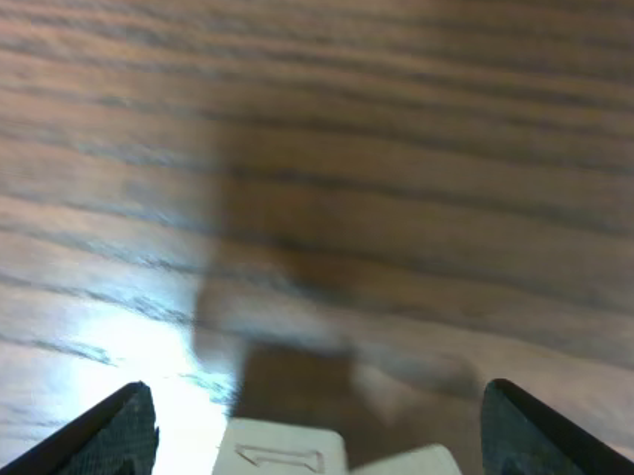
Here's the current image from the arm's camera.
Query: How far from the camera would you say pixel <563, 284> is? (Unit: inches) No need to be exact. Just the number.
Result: 5
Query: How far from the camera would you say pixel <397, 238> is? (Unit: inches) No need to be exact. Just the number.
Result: 4
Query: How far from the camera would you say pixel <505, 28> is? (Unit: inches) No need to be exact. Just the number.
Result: 4
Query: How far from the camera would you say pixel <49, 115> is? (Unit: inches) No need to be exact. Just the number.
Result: 4
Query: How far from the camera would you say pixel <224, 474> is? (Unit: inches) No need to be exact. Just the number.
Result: 4
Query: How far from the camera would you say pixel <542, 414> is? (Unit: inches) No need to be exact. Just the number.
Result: 3
